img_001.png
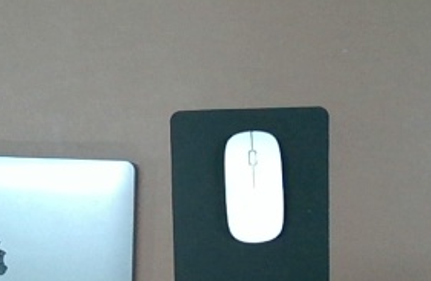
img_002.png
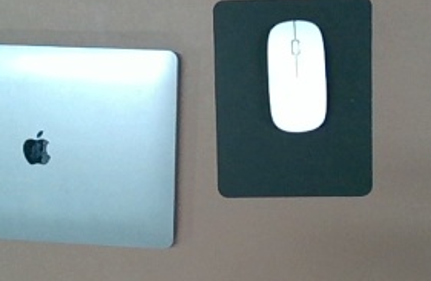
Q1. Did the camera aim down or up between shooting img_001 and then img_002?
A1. down

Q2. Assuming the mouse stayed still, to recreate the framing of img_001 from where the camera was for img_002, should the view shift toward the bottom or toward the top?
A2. toward the top

